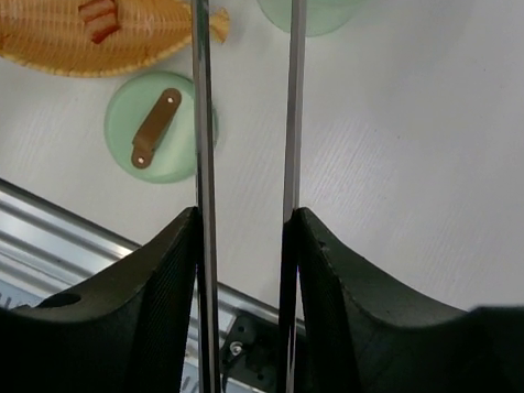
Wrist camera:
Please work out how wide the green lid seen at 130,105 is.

Somewhere near 8.4 cm.

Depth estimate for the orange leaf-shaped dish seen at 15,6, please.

40.4 cm.

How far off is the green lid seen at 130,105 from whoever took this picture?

Close to 40.4 cm.

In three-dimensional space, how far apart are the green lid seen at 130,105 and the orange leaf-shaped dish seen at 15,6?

14.5 cm or so.

